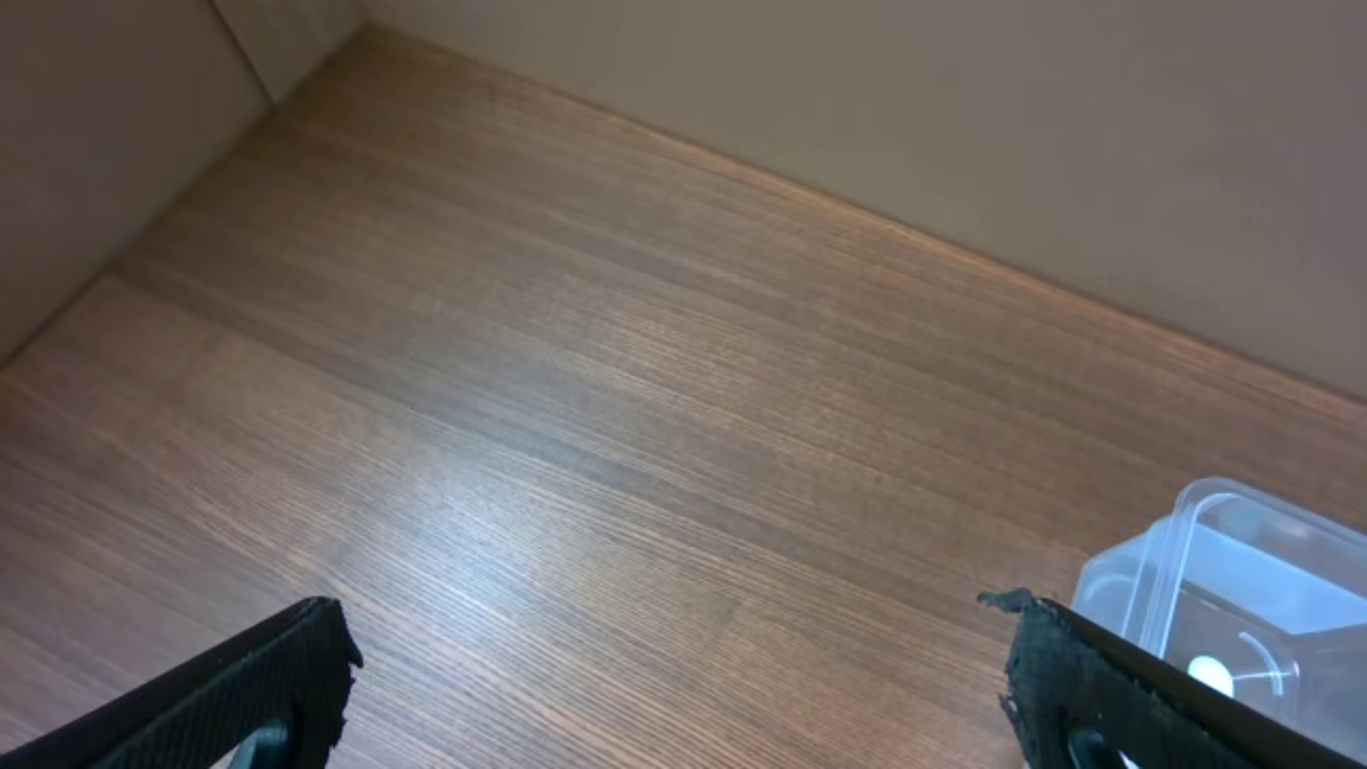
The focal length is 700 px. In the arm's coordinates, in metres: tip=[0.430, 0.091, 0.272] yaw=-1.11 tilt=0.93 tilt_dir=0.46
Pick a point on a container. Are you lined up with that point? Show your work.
Container: at (1231, 590)
Where the gripper would land if lowered vertically: (677, 709)
Error right in the picture ≈ 0.284 m
Error up in the picture ≈ 0.057 m
Picture right, in the arm's axes = (cos(yaw), sin(yaw)) = (cos(-1.11), sin(-1.11)) = (0.445, -0.896)
Picture up, in the arm's axes = (-sin(yaw), cos(yaw)) = (0.896, 0.445)
Move = error right × picture right + error up × picture up = 0.284 × (0.445, -0.896) + 0.057 × (0.896, 0.445) = (0.177, -0.229) m
Target = tip + move = (0.430, 0.091) + (0.177, -0.229) = (0.607, -0.138) m
Length of the move = √(0.177² + (-0.229)²) = 0.289 m
Lined up (within 0.02 m)? 0.289 ≥ 0.02, so no
